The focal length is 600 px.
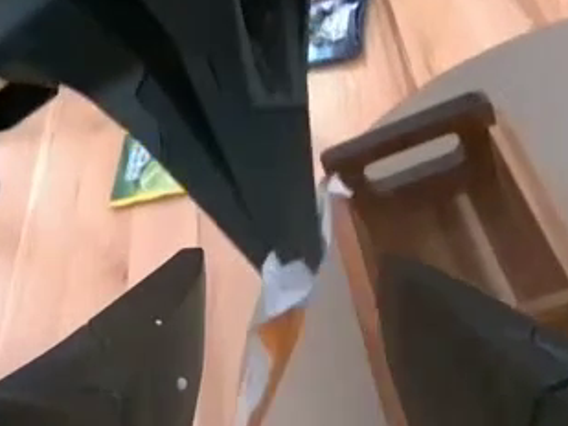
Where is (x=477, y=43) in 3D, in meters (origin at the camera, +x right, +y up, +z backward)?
(0.107, 0.095, -0.334)

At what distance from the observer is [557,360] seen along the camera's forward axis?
70mm

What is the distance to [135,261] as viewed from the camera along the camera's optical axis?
1.140 ft

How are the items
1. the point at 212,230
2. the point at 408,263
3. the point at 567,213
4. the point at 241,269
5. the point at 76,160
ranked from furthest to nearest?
the point at 76,160
the point at 212,230
the point at 241,269
the point at 567,213
the point at 408,263

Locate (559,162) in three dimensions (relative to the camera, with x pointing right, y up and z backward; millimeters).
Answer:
(124, 23, -278)

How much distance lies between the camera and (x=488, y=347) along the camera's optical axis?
7.3 cm

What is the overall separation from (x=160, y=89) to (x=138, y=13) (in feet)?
0.06

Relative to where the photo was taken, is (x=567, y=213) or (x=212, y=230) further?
(x=212, y=230)

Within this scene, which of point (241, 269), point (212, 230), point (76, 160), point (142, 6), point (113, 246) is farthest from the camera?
point (76, 160)

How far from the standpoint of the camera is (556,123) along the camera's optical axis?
0.29 m

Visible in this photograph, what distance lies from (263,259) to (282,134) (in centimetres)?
2.6

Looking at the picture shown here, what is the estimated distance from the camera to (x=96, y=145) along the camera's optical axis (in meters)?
0.42

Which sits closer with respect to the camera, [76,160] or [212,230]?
[212,230]

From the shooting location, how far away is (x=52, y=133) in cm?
44.9

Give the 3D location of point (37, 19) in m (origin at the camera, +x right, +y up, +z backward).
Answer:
(-0.051, 0.040, -0.117)

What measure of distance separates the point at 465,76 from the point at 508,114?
0.117 ft

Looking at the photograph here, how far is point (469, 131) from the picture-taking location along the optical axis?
0.24 meters

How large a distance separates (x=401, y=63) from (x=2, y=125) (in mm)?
233

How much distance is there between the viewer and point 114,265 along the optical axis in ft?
1.16

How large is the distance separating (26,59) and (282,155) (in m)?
0.06

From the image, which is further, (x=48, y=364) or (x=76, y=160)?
(x=76, y=160)

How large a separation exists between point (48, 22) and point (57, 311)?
0.27m

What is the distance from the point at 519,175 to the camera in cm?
22.8
